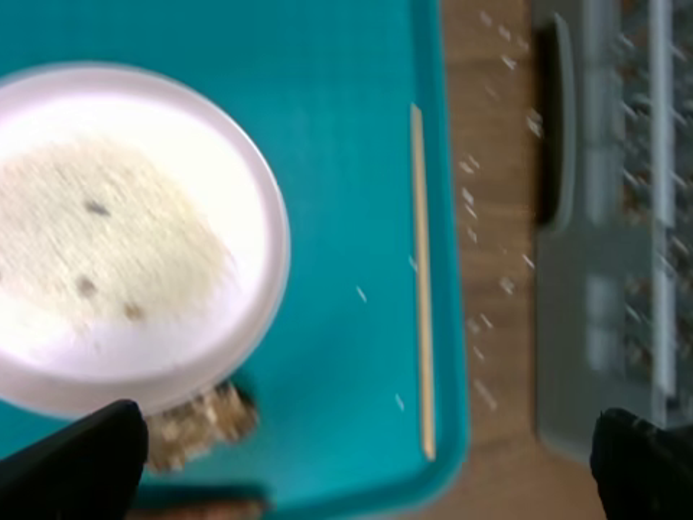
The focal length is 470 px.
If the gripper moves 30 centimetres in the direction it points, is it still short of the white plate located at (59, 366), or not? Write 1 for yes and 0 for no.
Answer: 0
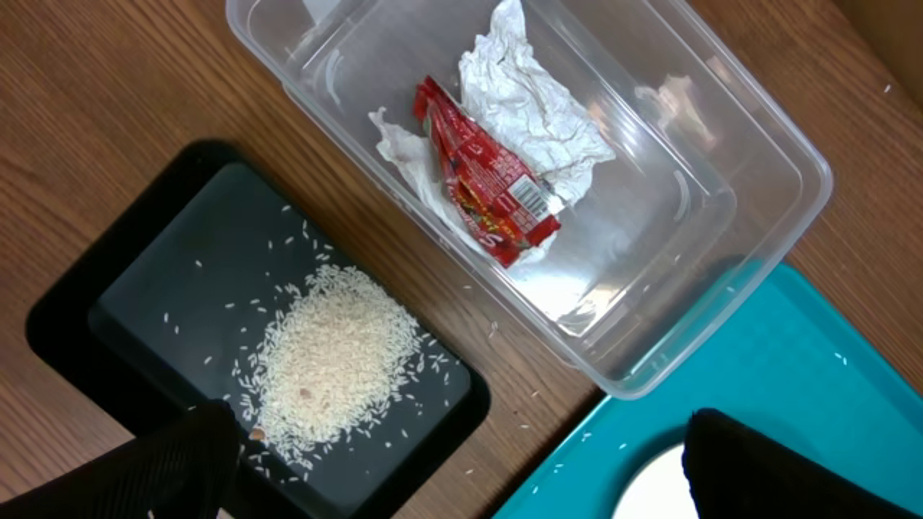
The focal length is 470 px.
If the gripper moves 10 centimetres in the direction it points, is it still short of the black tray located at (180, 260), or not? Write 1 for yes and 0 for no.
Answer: 1
